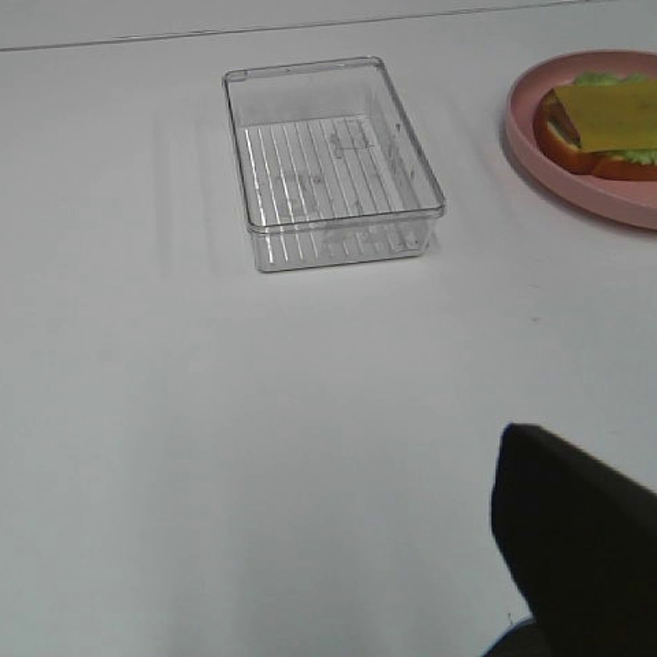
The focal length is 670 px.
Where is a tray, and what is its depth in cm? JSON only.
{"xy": [336, 164], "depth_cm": 55.6}
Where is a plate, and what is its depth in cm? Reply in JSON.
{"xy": [602, 192], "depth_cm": 48.1}
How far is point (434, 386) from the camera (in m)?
0.415
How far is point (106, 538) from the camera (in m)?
0.362
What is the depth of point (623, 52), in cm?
58.5
